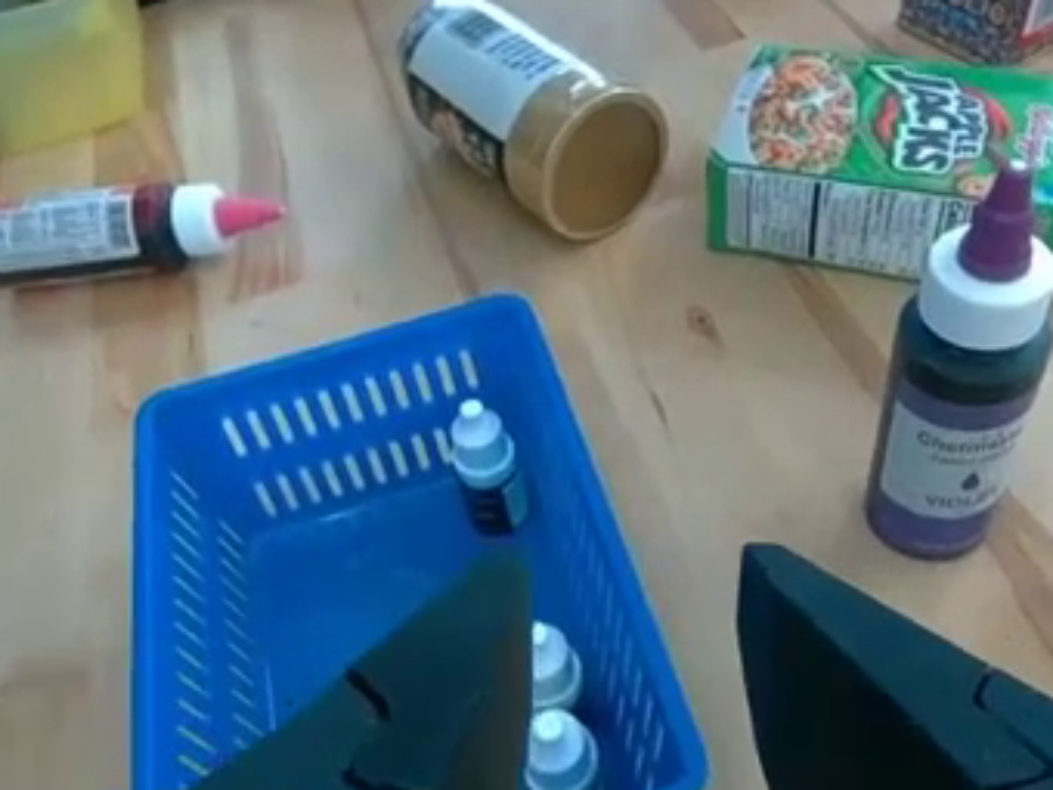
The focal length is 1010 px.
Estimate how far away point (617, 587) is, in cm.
22.7
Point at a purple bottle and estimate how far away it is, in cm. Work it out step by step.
Position in the image: (970, 360)
Edges: (897, 336), (1038, 383)
Apparent span = sqrt((1038 - 897)^2 + (383 - 336)^2) = 149 px
Physical span: about 3.3 cm
Depth = focal length * physical span / apparent span = 1010 * 3.3 / 149 = 22.4 cm
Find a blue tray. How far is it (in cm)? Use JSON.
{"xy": [301, 528], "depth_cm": 31.2}
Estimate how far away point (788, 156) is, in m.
0.341
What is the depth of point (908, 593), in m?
0.276
